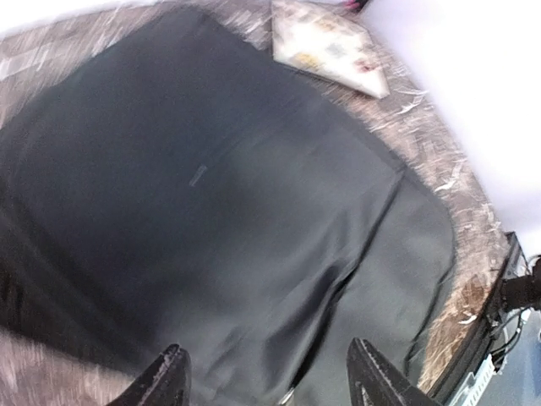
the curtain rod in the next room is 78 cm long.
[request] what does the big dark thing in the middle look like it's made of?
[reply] it looks like it's made of some kind of fabric.
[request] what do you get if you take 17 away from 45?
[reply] 28
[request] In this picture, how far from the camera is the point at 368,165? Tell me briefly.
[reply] Roughly 25.5 cm.
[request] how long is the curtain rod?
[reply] the curtain rod is 78 cm long.
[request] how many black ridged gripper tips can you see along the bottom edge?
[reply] two of them
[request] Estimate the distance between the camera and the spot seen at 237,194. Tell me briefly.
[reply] 19.9 cm.
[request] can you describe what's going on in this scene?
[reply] a big piece of dark cloth is spread out over a mottled brownish surface, with a couple of gripper tips poking in from the bottom. there's a pale, flat item with some markings near the top, and some dark hardware with cables on the right.
